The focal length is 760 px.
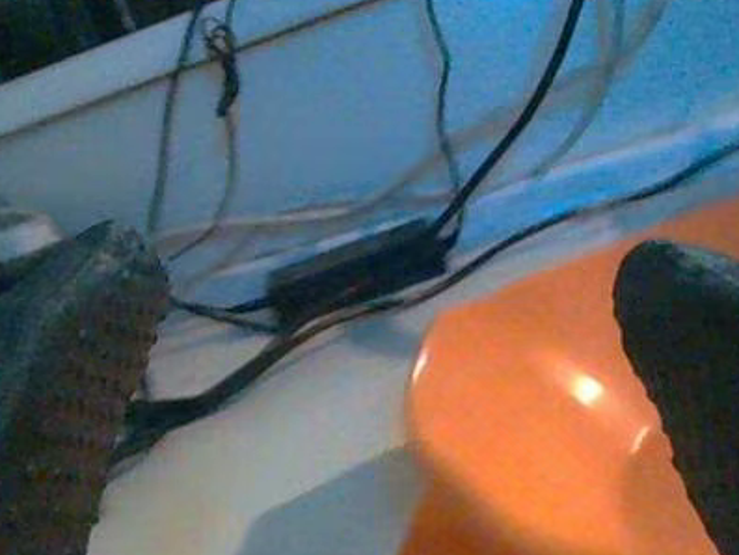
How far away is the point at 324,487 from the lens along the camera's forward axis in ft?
1.074

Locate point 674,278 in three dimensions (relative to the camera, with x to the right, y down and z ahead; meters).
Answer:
(0.036, 0.000, 0.092)

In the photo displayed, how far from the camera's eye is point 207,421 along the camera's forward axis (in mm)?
437

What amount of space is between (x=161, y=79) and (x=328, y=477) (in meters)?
0.370

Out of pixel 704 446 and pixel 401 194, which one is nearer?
pixel 704 446

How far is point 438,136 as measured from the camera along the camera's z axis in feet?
1.869

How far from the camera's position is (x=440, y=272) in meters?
0.552

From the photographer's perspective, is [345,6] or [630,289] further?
[345,6]

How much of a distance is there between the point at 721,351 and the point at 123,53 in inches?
22.30

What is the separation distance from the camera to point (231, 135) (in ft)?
1.931

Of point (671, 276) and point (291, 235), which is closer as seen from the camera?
point (671, 276)

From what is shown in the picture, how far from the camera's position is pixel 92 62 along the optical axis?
57.3cm

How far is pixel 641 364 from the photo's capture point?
102mm

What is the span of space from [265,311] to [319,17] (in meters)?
0.225

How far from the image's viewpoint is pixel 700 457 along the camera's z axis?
0.087 meters

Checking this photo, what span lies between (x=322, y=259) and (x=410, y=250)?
0.217ft

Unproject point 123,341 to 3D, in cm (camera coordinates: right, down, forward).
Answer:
(-2.8, 0.7, 8.5)
